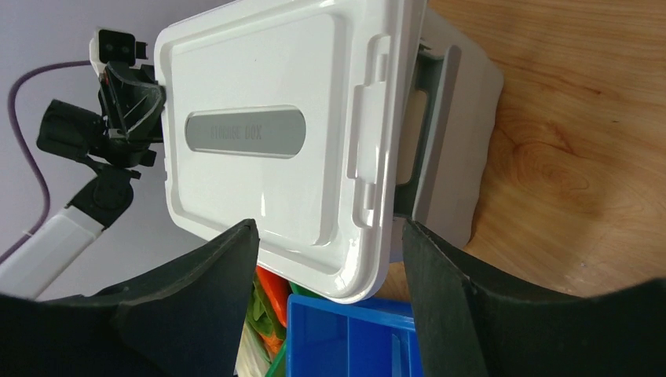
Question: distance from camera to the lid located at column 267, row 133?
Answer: roughly 25.9 cm

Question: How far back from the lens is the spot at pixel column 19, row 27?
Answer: roughly 46.7 cm

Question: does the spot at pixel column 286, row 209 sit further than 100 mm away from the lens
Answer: yep

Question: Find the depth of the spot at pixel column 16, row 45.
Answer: roughly 47.5 cm

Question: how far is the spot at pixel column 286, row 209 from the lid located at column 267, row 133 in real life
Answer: roughly 6.0 cm

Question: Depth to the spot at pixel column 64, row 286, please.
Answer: roughly 69.0 cm

